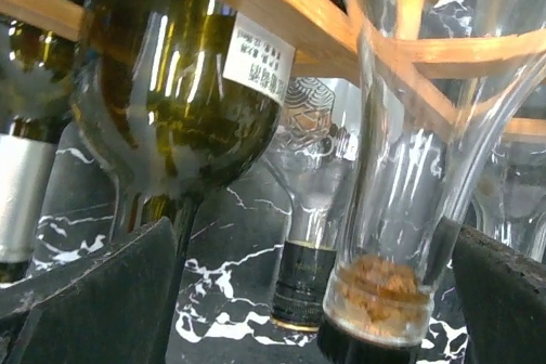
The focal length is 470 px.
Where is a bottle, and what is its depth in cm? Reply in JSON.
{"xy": [183, 69], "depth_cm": 14.1}
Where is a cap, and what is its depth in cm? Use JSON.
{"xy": [378, 362], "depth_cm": 12.3}
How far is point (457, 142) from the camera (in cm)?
12.0
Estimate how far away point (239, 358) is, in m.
0.323
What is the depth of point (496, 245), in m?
0.120
